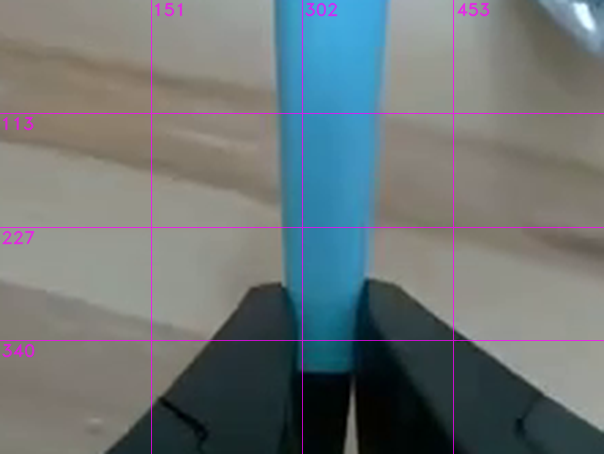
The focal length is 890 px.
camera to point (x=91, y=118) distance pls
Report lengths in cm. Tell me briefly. 20.4cm.
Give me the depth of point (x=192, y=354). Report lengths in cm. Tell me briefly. Maybe 19.4cm.
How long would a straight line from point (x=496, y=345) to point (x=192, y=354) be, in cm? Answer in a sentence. I get 6.5cm.
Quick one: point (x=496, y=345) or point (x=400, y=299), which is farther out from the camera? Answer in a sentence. Point (x=496, y=345) sits farther back.
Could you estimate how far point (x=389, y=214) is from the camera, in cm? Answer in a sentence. It's roughly 20.1cm from the lens.
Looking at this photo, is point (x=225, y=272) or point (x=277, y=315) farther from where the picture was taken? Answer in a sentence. I think point (x=225, y=272).
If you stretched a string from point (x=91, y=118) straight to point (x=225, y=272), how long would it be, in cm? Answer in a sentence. It's about 4.7cm.
